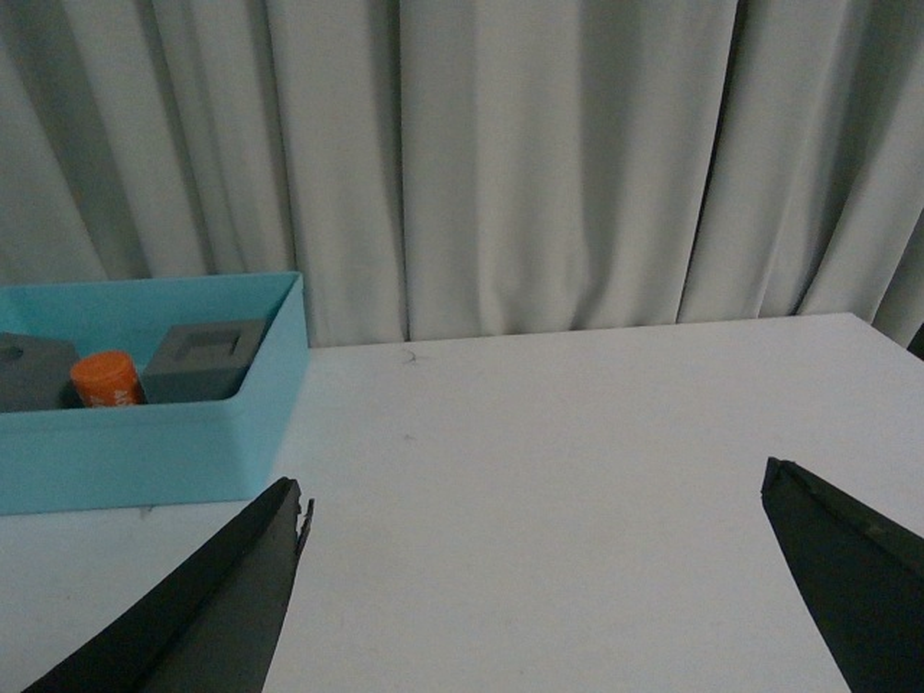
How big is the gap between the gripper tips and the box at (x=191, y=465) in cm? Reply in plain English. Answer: The Euclidean distance from the gripper fingertips to the box at (x=191, y=465) is 40.1 centimetres.
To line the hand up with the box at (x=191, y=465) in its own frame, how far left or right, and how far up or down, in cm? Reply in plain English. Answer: To line the gripper up with the box at (x=191, y=465) in its own frame, it should move 21.5 centimetres left and 22.1 centimetres down.
